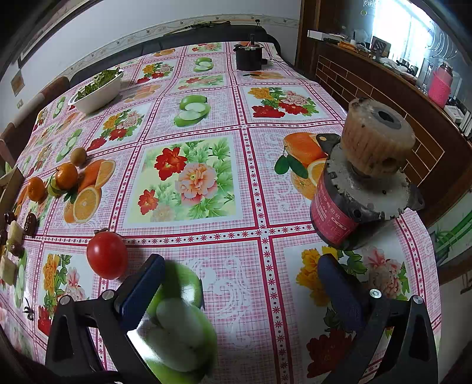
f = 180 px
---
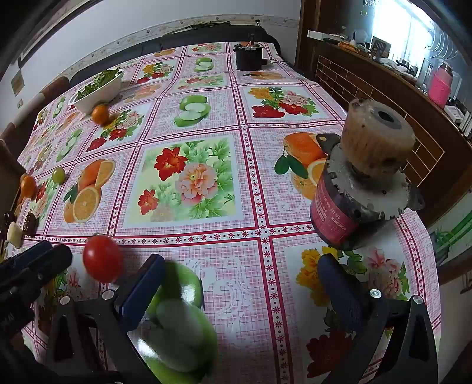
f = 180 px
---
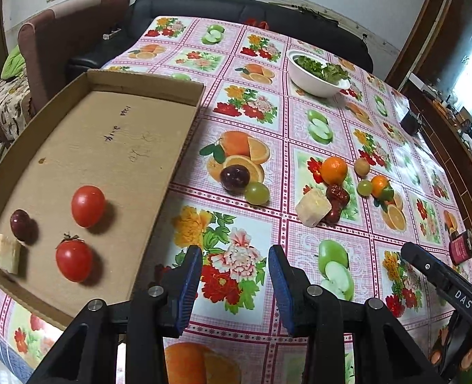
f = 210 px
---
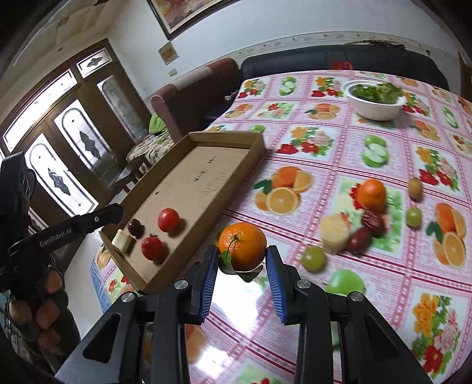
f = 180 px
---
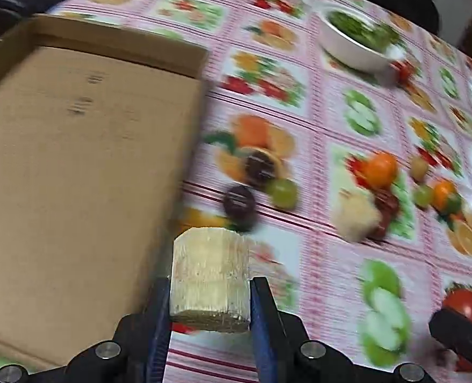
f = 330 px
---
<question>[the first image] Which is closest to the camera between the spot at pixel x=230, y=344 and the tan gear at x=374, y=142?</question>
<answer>The tan gear at x=374, y=142</answer>
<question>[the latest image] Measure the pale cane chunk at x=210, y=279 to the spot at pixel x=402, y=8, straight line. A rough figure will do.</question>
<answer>About 1716 mm</answer>
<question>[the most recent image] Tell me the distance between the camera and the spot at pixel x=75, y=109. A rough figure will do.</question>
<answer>About 256 mm</answer>
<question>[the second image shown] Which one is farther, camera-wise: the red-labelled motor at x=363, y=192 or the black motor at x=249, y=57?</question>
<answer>The black motor</answer>
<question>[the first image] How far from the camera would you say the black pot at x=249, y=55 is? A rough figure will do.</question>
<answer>About 296 mm</answer>
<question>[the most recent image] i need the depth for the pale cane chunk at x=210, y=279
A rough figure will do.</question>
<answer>About 107 mm</answer>
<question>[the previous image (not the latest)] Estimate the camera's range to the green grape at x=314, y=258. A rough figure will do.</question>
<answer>About 153 mm</answer>
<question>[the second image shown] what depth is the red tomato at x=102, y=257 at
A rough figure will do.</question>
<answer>About 86 mm</answer>
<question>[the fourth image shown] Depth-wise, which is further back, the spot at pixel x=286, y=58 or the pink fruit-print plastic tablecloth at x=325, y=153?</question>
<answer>The spot at pixel x=286, y=58</answer>
